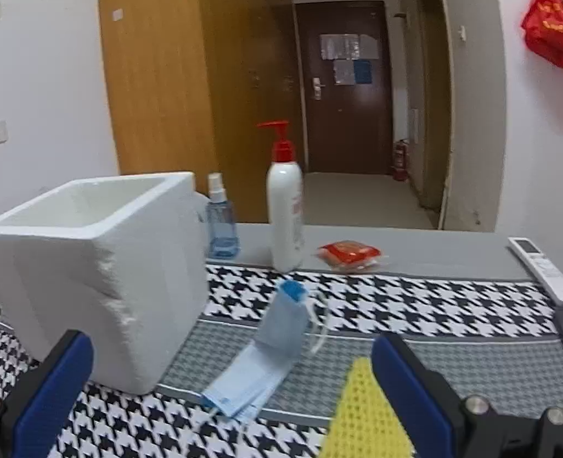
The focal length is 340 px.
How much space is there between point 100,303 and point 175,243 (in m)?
0.105

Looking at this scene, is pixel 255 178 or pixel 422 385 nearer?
pixel 422 385

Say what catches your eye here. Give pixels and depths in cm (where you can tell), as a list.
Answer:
- houndstooth cloth (423, 297): 38.9 cm
- yellow mesh sleeve (366, 423)
- grey table (440, 247): 50.4 cm
- pump bottle (285, 214): 43.1 cm
- white foam box (100, 280): 21.0 cm
- blue face mask (264, 357): 30.1 cm

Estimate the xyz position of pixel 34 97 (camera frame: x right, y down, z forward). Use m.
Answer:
(-1.001, -0.566, 1.039)

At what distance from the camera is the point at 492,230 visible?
1264 mm

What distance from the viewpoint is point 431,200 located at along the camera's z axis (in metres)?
2.736

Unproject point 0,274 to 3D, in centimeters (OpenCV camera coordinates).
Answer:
(-26.0, 4.2, 23.0)

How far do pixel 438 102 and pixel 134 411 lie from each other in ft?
9.313

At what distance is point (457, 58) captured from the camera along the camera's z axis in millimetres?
1549

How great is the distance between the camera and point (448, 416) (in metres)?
0.065

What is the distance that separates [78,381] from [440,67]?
9.536ft

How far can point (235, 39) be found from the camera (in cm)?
165.8

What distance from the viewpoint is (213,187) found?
0.476 meters

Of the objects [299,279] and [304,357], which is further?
[299,279]

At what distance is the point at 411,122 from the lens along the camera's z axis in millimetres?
3252

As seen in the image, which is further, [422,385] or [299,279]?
[299,279]

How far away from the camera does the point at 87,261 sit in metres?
0.203

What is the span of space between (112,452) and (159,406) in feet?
0.206
